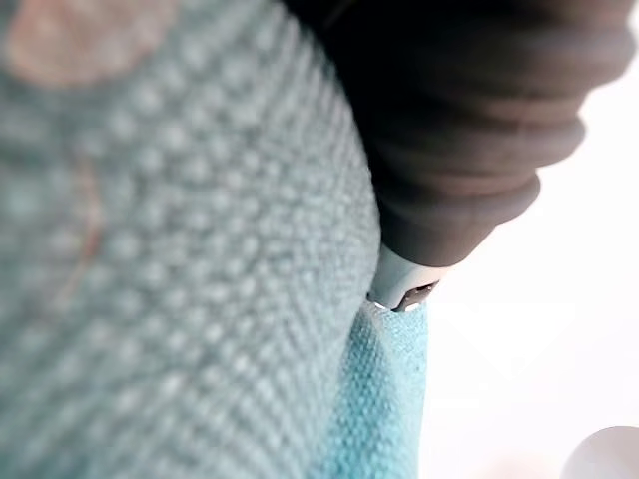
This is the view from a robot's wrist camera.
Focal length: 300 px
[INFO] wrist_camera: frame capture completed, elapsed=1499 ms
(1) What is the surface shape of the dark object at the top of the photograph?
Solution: Ribbed, with rounded ridges
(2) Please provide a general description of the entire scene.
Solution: A blue-green textured surface with a woven appearance fills the left side of the view, with a brighter blue textured area beyond it. A dark ribbed object with a silver-coloured end extends from the top, against a bright white background. A grey rounded shape is partly visible in the lower right corner.
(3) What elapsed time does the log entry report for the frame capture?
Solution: 1499 ms
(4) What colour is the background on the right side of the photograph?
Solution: White
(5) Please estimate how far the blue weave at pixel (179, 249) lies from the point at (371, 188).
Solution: 1.7 inches
